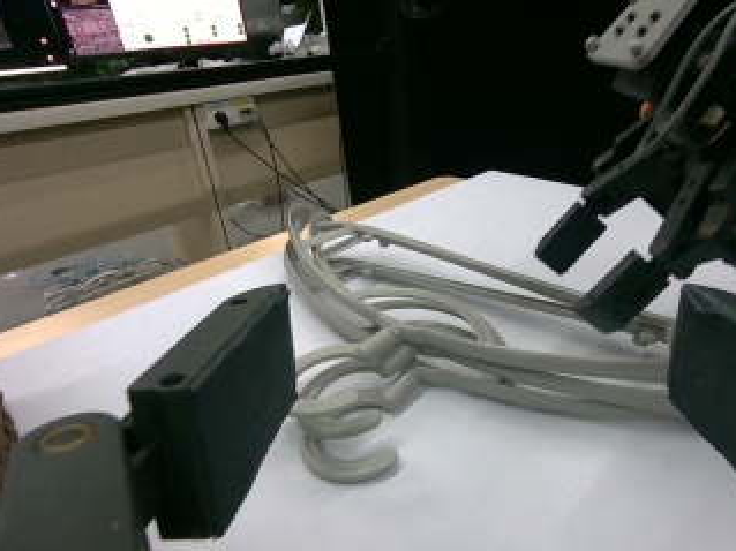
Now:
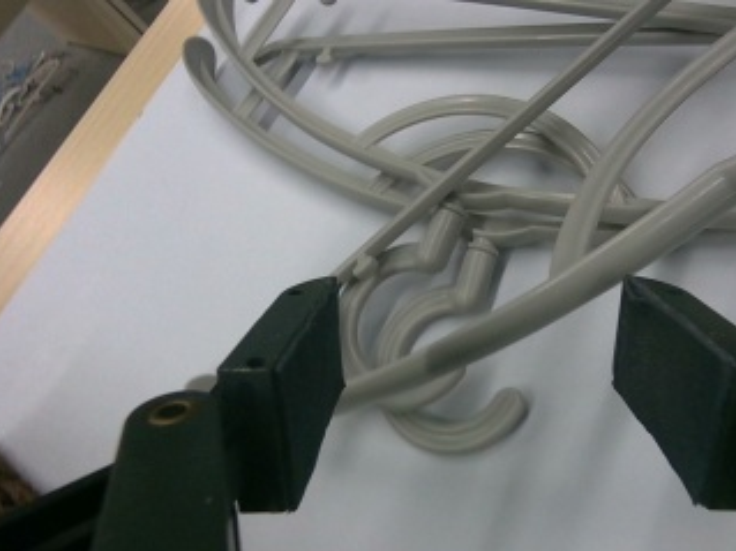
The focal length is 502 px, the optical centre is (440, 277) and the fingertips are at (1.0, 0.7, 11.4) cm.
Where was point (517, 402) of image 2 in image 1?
[393, 456]
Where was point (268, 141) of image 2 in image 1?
[312, 300]
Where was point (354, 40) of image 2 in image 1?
[387, 268]
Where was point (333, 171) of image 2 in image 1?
[343, 322]
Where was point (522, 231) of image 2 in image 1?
[440, 370]
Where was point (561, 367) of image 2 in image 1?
[433, 442]
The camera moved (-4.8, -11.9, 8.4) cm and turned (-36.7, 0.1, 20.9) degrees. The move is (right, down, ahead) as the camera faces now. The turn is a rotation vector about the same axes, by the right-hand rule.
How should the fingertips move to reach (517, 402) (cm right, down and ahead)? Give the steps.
In image 1: (393, 456)
Lens distortion: small
Corrected for the turn = (393, 456) rotated by (36.7, -0.1, -20.9) degrees = (400, 135)
Disparity in y = 135 − 402 = -267 px
Pixels from centre = 135 − 277 = -142 px
Depth = (focal length × move down − pixels from centre × move ahead) / disparity = (502 × (-11.9) − (-142) × 8.4) / (-267) = (-5973.8 − (-1192.8)) / (-267) = -4781 / (-267) = 17.9 cm
Right of the camera = (x − centre x) × depth / focal length = (517 − 440) × 17.9 / 502 = 2.7 cm
Down from the camera = (y − centre y) × depth / focal length = (402 − 277) × 17.9 / 502 = 4.5 cm
From the fingertips = (right, down, depth) − fingertips = (2.7, 4.5, 17.9) − (1.0, 0.7, 11.4) = (1.7, 3.8, 6.5) cm
Is that point where the fingertips would close? no
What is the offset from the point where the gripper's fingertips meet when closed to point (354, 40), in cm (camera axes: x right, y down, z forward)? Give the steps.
In image 1: (387, 268)
Lens distortion: small
Corrected for the turn = (387, 268) rotated by (36.7, -0.1, -20.9) degrees = (304, -73)
Disparity in y = -73 − 40 = -113 px
Pixels from centre = -73 − 277 = -350 px
Depth = (focal length × move down − pixels from centre × move ahead) / disparity = (502 × (-11.9) − (-350) × 8.4) / (-113) = (-5973.8 − (-2940)) / (-113) = -3033.8 / (-113) = 26.8 cm
Right of the camera = (x − centre x) × depth / focal length = (354 − 440) × 26.8 / 502 = -4.6 cm
Down from the camera = (y − centre y) × depth / focal length = (40 − 277) × 26.8 / 502 = -12.7 cm
From the fingertips = (right, down, depth) − fingertips = (-4.6, -12.7, 26.8) − (1.0, 0.7, 11.4) = (-5.6, -13.4, 15.4) cm
Is that point where the fingertips would close? no
